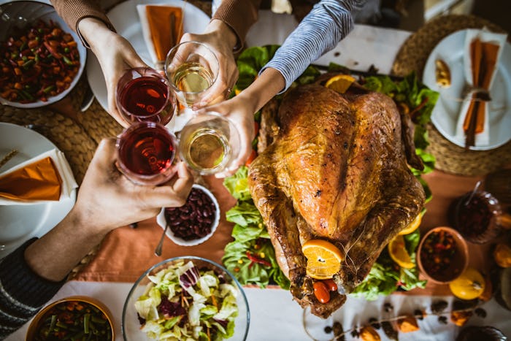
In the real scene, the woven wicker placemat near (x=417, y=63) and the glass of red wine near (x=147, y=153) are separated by 606 mm, point to point.
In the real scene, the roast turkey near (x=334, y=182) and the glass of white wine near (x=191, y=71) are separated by 263 mm, point to point.
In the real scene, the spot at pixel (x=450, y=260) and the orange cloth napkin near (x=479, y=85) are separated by 357 mm, point to point.
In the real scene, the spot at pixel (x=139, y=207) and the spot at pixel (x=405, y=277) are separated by 523 mm, point to point.
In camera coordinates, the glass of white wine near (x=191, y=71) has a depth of 560 mm.
